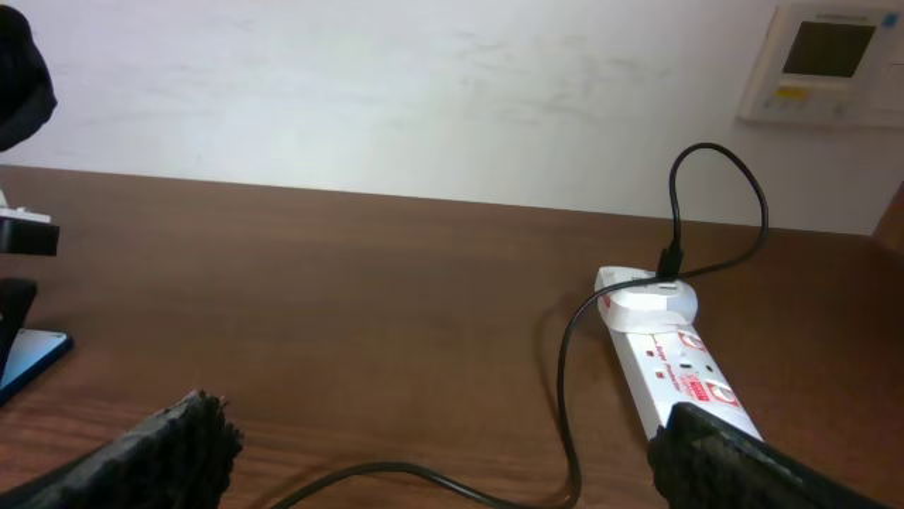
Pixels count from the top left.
Query: Check: the charger @ <561, 389> lies to the left of the end effector? True or false?
Result: false
Query: If we only count the gripper's forward direction, how far is the charger @ <561, 389> from the fingertips?
Result: 7.4 in
